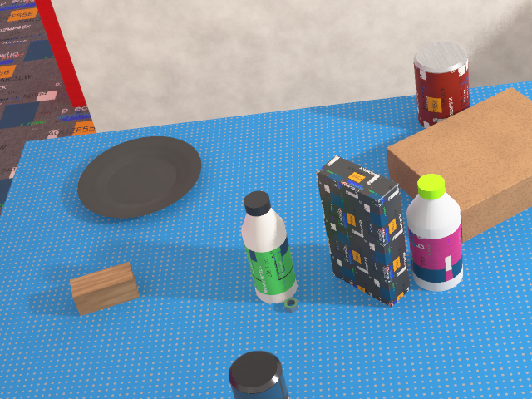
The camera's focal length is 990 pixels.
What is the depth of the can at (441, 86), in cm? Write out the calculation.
True size ≈ 10.7 cm
Endpoints: (439, 42), (444, 119)
Size in pixels = √((444 - 439)² + (119 - 42)²) = 77 px
Distance from the camera = focal length · true size / size in pixels = 990 · 10.7 / 77 = 137.6 cm
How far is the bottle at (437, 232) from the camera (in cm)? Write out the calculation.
True size ≈ 5.9 cm
Endpoints: (408, 234), (460, 231)
Size in pixels = √((460 - 408)² + (234 - 231)²) = 52 px
Distance from the camera = focal length · true size / size in pixels = 990 · 5.9 / 52 = 112.3 cm
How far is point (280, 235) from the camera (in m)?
1.149
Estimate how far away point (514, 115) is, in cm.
132.3
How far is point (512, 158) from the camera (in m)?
1.258
